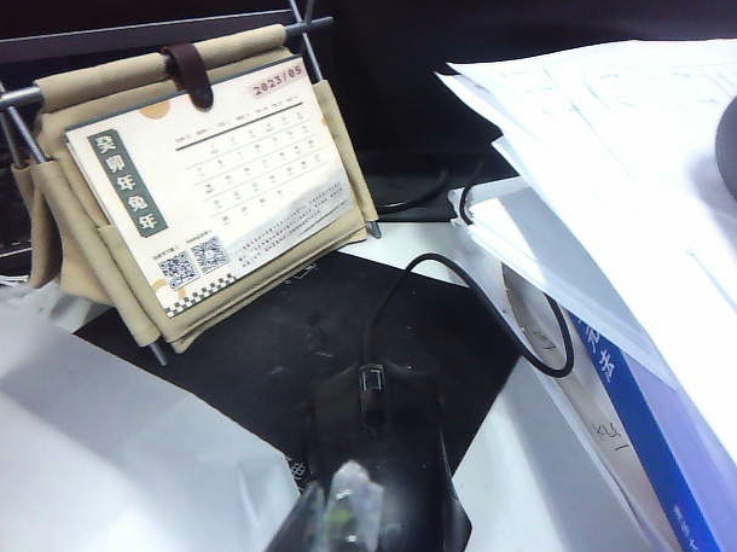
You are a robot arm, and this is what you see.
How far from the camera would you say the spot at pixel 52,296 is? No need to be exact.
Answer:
~38 cm
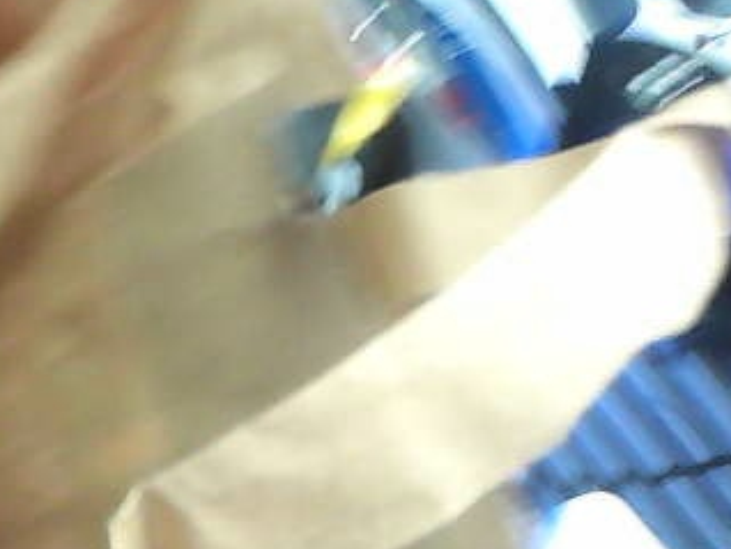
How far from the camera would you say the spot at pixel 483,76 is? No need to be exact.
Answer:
~68 cm
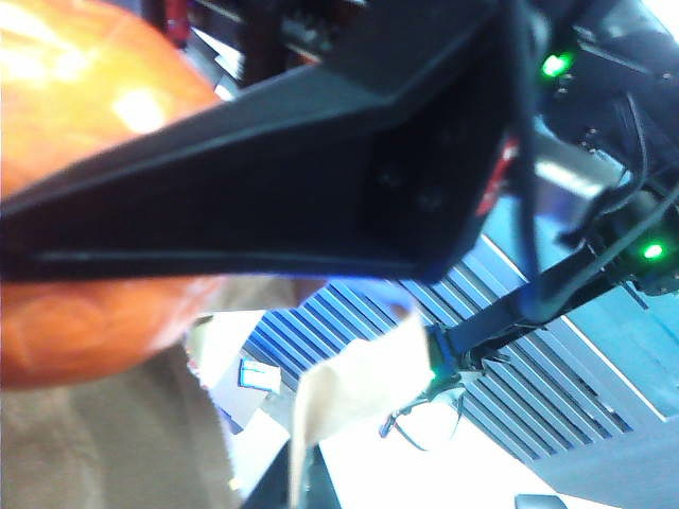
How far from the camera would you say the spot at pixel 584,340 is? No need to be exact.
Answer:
~112 cm
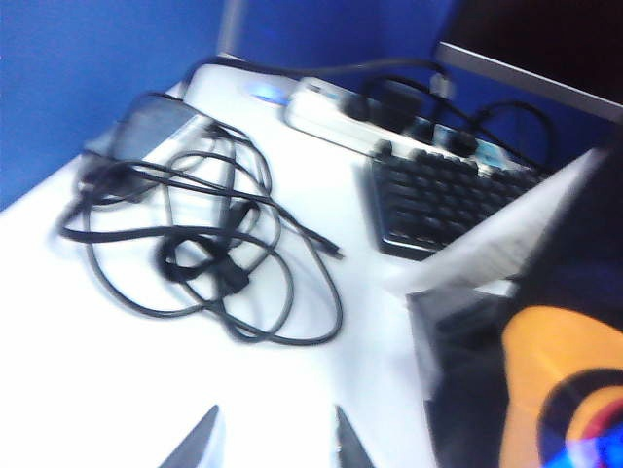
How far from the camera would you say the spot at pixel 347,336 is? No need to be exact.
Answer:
~28 cm
